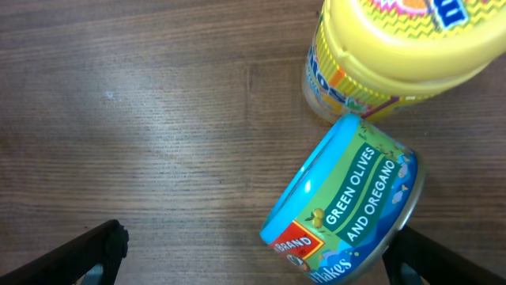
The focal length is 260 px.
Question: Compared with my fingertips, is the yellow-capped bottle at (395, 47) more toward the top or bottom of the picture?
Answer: top

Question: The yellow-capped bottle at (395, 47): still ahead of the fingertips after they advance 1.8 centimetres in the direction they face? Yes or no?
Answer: no

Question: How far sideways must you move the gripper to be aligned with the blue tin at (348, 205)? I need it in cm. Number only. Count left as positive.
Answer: -3.3

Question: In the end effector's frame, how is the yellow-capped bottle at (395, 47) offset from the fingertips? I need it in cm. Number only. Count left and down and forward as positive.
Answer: -4.2, -6.4, 0.8

